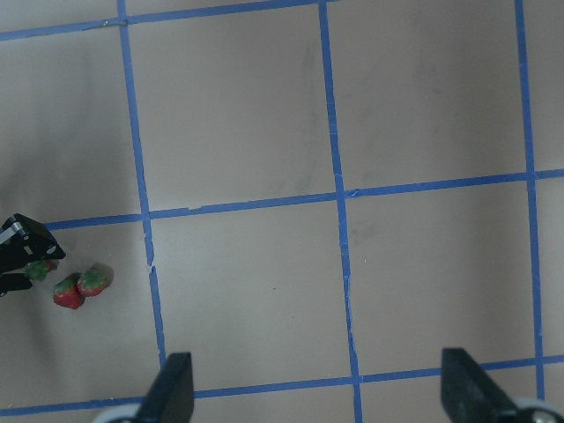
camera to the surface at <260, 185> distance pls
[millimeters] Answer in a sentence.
The depth of the surface at <260, 185> is 507 millimeters.
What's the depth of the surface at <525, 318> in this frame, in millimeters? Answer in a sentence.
Measured from the camera, the surface at <525, 318> is 518 millimeters away.
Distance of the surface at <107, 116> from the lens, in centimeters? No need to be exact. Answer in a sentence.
The z-distance from the camera to the surface at <107, 116> is 50 centimeters.
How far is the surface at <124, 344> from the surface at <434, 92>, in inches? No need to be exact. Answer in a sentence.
The segment joining the surface at <124, 344> and the surface at <434, 92> has a length of 20 inches.
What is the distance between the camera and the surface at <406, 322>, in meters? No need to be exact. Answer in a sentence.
The camera is separated from the surface at <406, 322> by 0.52 meters.
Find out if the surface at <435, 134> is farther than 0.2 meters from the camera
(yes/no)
Yes.
